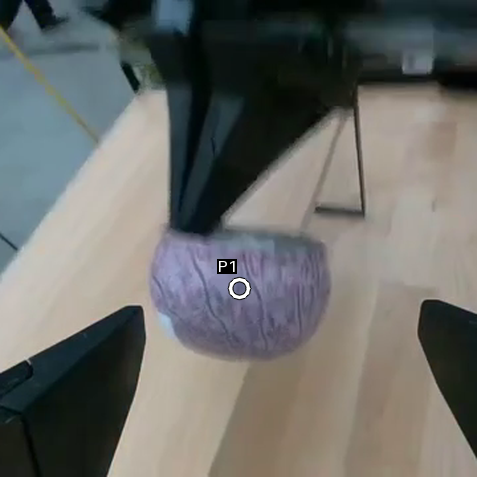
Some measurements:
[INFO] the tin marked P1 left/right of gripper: Left
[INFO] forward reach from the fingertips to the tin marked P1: 1 cm
